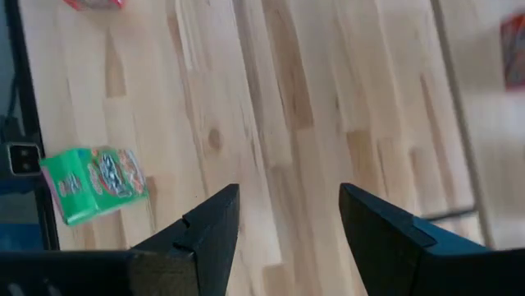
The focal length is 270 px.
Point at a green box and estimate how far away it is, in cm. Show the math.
Location: (93, 182)
Edge pixels: (84, 148), (108, 212)
Size in pixels = √((108 - 84)² + (212 - 148)²) = 68 px
Physical size ≈ 7.6 cm
Depth = focal length · physical size / size in pixels = 270 · 7.6 / 68 = 30.2 cm
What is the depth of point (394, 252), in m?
0.067
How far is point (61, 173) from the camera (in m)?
0.269
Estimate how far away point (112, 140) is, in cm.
39.7
